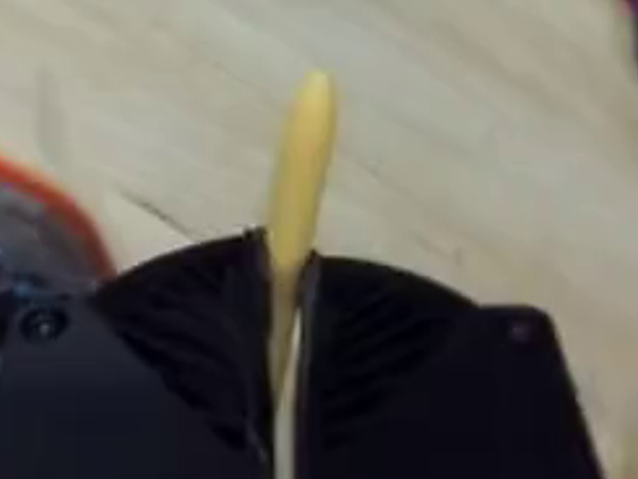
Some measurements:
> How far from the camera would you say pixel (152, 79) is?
About 38.2 centimetres.
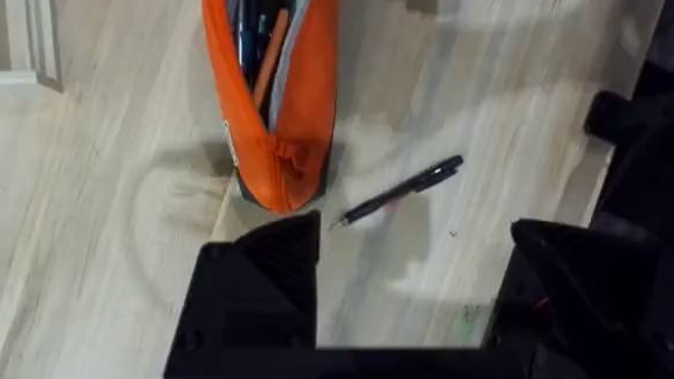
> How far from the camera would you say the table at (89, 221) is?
About 37.0 centimetres.
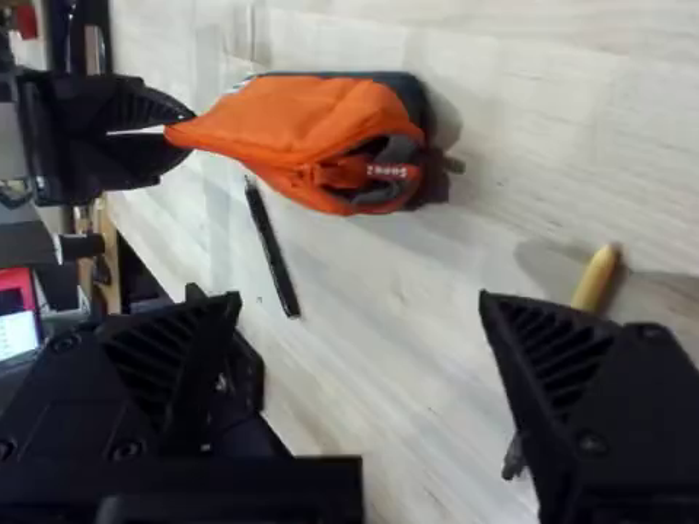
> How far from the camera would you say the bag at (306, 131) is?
About 28.3 centimetres.
